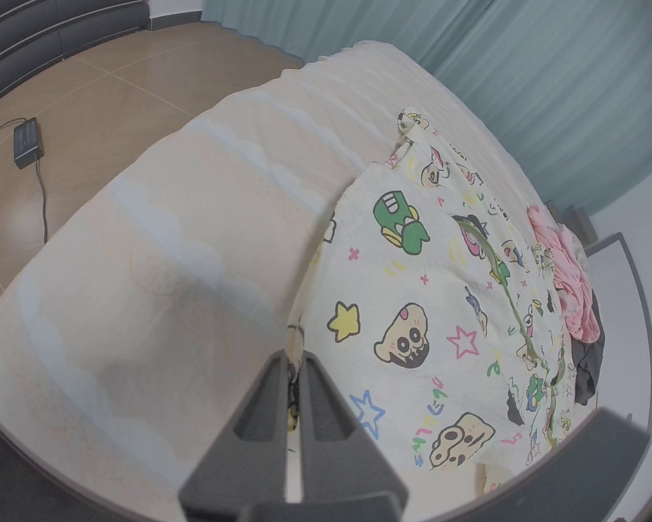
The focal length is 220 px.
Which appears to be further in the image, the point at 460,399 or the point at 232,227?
the point at 460,399

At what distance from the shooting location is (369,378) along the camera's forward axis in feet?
0.358

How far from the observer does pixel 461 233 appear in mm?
175

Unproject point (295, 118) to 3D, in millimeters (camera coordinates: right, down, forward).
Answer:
(-24, -123, 169)

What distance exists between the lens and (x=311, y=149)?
161 mm

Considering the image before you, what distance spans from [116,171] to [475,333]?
794 mm

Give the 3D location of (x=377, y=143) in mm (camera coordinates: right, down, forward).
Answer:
(57, -121, 214)

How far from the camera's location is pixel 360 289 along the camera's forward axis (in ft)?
0.394

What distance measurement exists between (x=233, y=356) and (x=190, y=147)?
125mm

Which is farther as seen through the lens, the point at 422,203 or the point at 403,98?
the point at 403,98

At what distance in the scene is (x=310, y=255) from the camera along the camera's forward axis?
0.394 feet

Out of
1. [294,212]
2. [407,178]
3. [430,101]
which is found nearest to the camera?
[294,212]

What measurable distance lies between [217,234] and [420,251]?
12.9cm

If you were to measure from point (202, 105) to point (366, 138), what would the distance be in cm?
80.6

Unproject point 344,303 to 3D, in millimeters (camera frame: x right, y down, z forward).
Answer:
(9, 22, 113)

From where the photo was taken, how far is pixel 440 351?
5.40 inches

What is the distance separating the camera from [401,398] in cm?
11.4

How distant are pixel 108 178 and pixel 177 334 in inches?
26.08

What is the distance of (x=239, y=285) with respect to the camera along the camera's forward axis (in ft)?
0.319

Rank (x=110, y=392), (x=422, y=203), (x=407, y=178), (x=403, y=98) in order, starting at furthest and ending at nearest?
(x=403, y=98) → (x=407, y=178) → (x=422, y=203) → (x=110, y=392)

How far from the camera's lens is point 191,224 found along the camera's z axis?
0.315ft

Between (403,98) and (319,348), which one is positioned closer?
(319,348)

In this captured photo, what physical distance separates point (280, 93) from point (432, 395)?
0.903 feet
